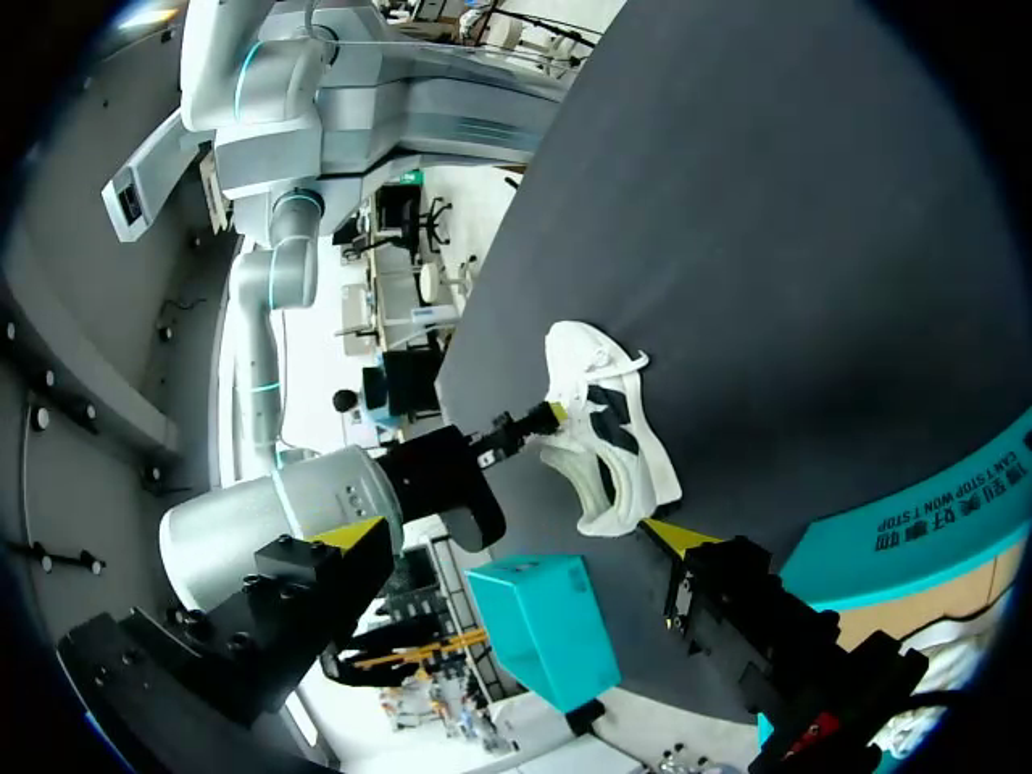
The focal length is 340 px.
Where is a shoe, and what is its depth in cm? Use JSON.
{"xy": [597, 382], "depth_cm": 39.7}
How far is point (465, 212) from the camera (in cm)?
278.8
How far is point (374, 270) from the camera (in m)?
3.429
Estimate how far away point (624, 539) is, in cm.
45.6
